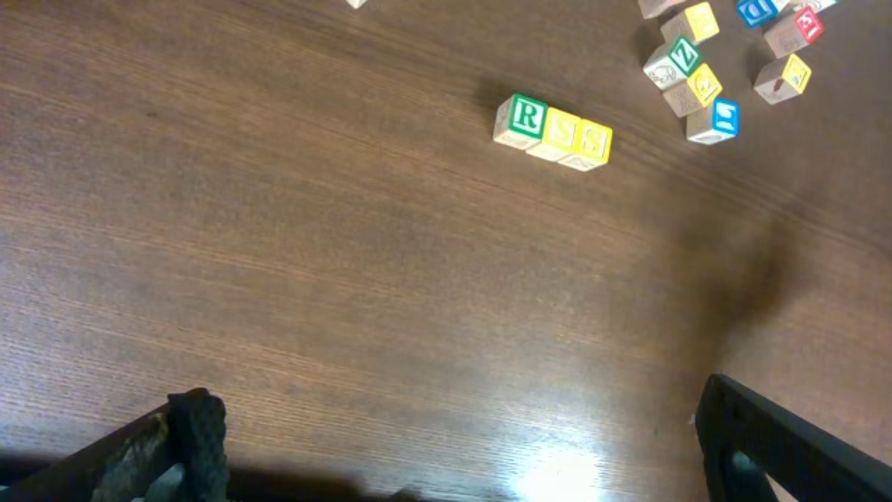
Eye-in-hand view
(1) To bring the blue-faced cube located at [714, 123] to the yellow-faced cube located at [562, 123], should the robot move it toward the left or the right side of the image?
Solution: left
(2) Can you tell me if the green-and-white-faced small wooden cube located at [521, 113] is narrow enough for a gripper that opens to 90 mm? (yes/no)
Solution: Yes
(3) What horizontal direction, left or right, takes the blue-faced cube located at [714, 123] to the green-and-white-faced small wooden cube located at [521, 113] in this picture?
Solution: left
